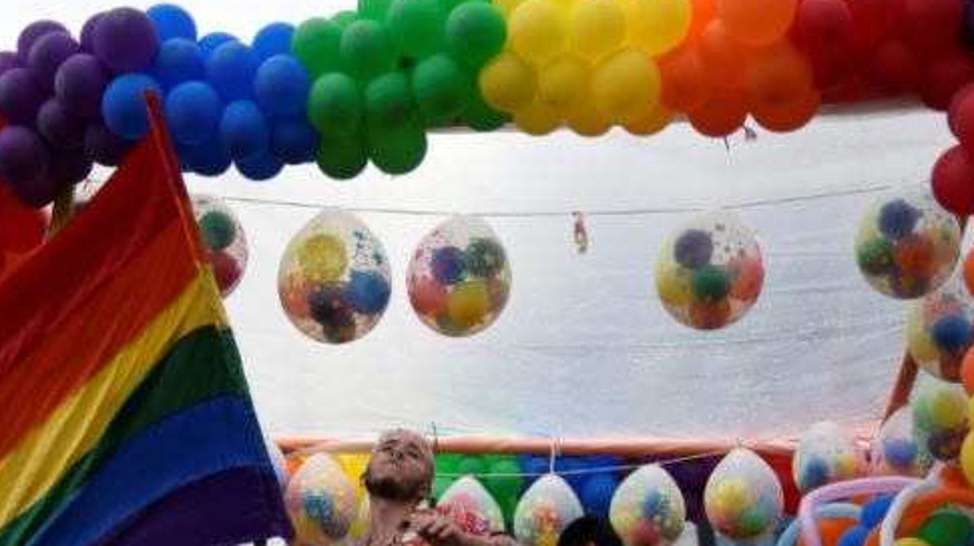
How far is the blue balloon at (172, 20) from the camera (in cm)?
525.0
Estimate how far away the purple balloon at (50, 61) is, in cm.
510.2
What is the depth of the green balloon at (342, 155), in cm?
519.5
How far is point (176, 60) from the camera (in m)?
5.113
